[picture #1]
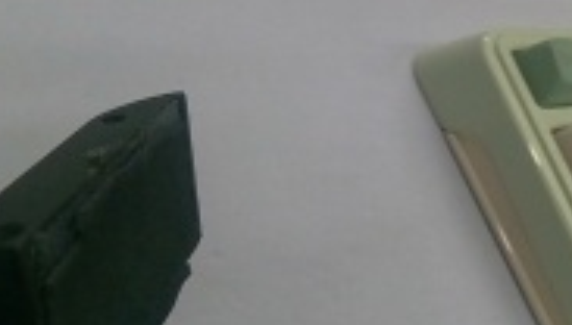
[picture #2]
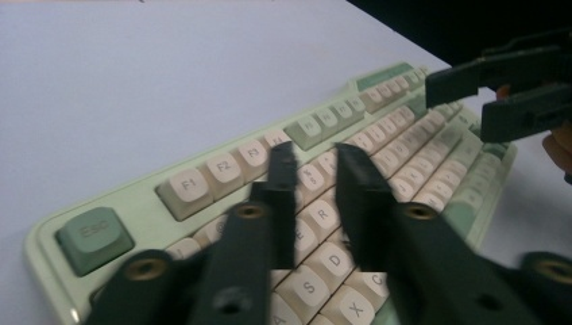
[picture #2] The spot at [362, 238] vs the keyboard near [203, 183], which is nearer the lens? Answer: the spot at [362, 238]
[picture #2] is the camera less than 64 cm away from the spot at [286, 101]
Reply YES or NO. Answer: YES
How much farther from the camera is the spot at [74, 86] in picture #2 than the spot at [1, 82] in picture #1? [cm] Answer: 3 cm
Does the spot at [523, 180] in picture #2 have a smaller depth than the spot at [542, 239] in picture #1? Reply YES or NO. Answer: NO
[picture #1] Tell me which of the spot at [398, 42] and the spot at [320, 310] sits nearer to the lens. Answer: the spot at [320, 310]
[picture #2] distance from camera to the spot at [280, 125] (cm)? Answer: 18 cm
